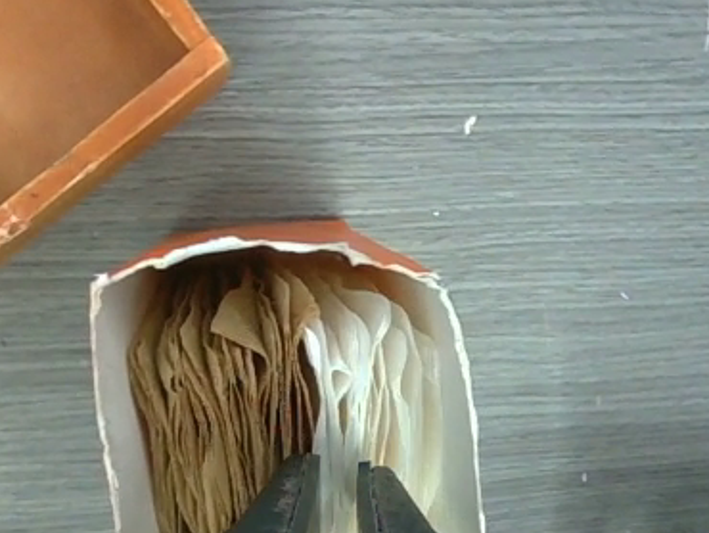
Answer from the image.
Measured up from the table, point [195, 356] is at 10 centimetres.
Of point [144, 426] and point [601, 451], point [601, 451] is lower.
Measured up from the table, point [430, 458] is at 10 centimetres.
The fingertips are 11 centimetres off the table.
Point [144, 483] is 10 centimetres above the table.
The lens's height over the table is 25 centimetres.
